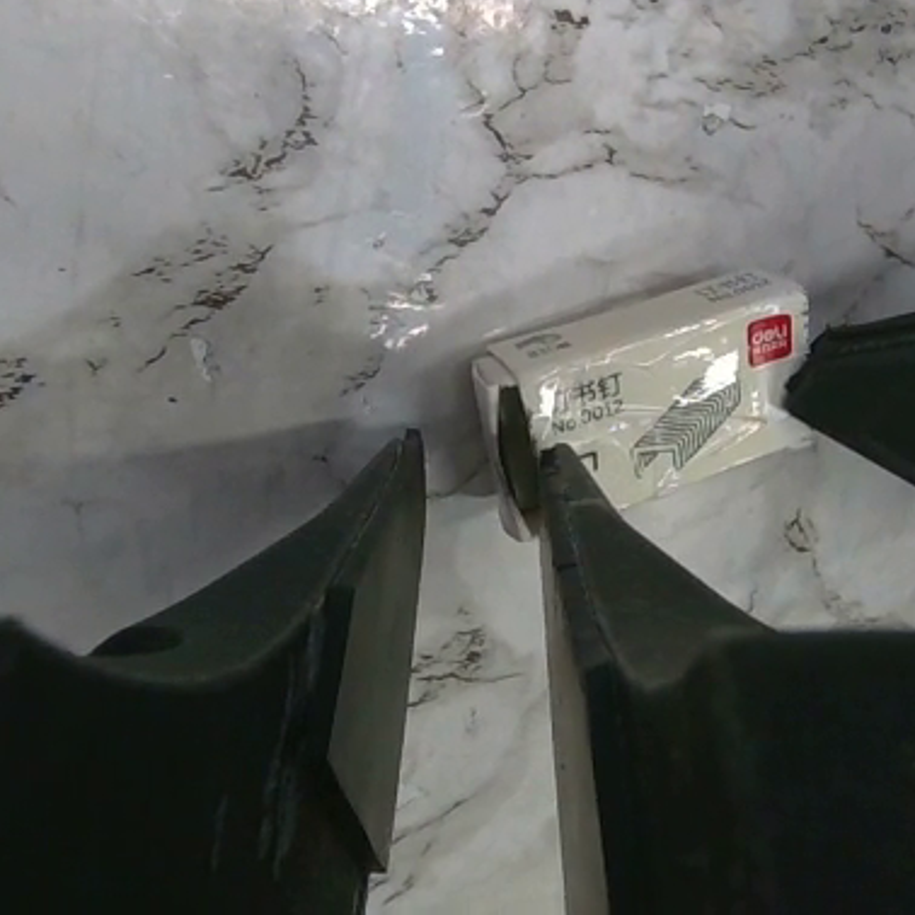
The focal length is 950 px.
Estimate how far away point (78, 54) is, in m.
0.118
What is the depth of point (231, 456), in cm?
14.2
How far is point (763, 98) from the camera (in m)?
0.183
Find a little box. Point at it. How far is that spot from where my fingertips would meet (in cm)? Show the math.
Where the fingertips would meet: at (479, 465), depth ≈ 14.9 cm
Little box: at (671, 388), depth ≈ 16.4 cm
Ahead = object depth - fingertip depth = 16.4 - 14.9 = 1.5 cm
Right of the fingertips ≈ 3.3 cm
Down from the fingertips ≈ -1.1 cm
Straight-line distance = √(ahead² + right² + down²) = √(1.5² + 3.3² + (-1.1)²) = 3.8 cm
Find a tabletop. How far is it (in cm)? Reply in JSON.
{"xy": [105, 117], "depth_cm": 12.2}
